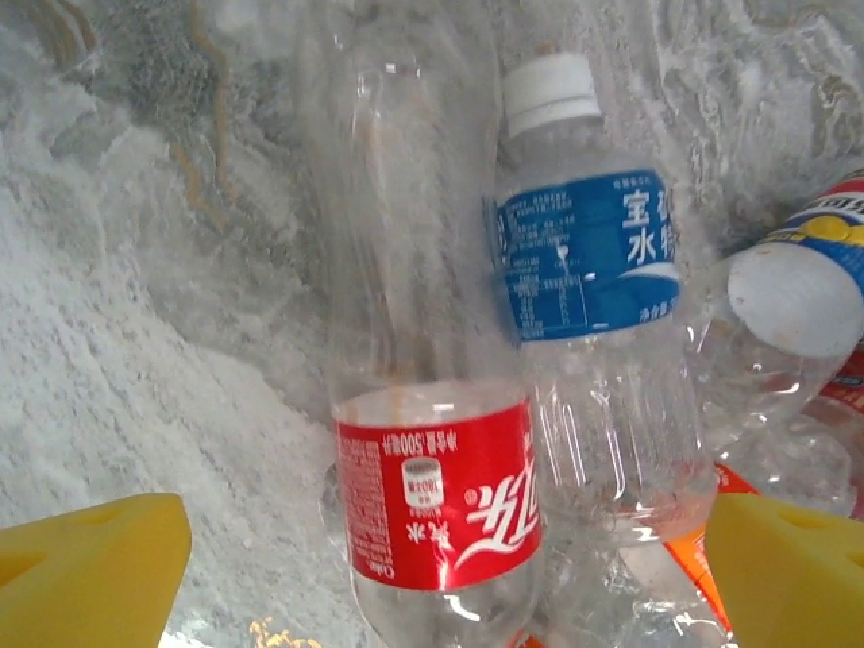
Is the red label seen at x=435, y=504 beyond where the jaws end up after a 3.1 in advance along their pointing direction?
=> No
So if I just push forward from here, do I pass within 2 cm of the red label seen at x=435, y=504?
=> No
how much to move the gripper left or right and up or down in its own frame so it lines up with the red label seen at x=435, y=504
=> 0.1 in left, 1.2 in down
